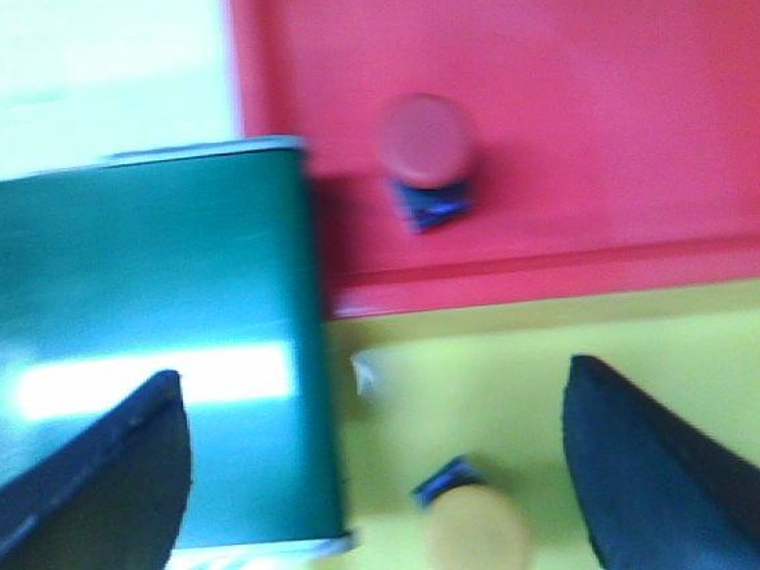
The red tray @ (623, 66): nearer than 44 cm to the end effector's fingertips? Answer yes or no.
Yes

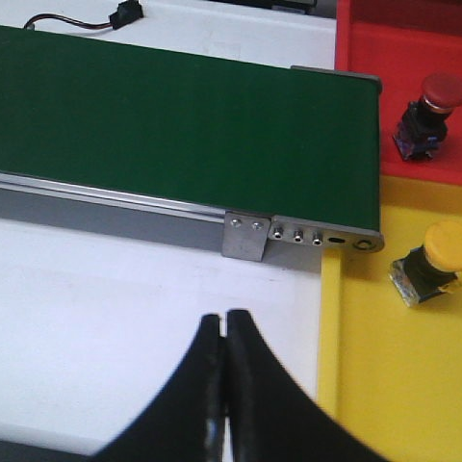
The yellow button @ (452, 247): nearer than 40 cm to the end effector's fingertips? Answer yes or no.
Yes

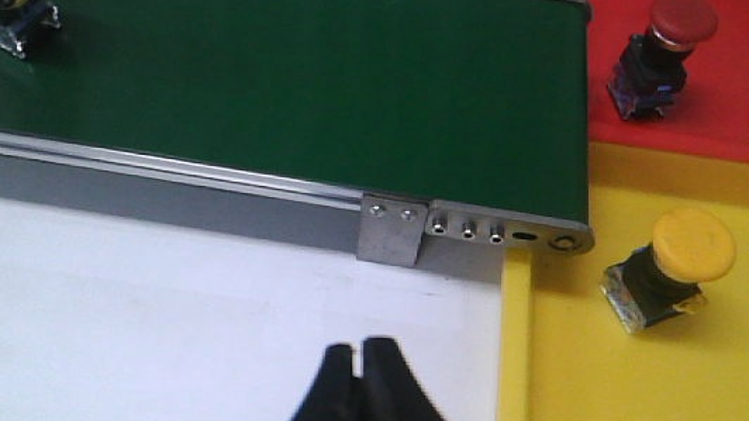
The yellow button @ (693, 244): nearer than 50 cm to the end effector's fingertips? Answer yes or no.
Yes

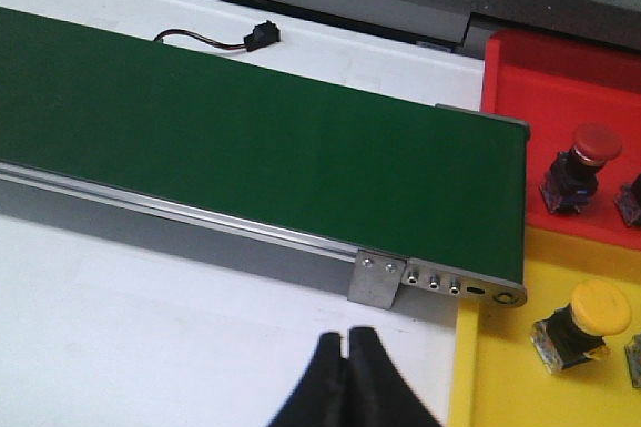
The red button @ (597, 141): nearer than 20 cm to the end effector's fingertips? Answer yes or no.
No

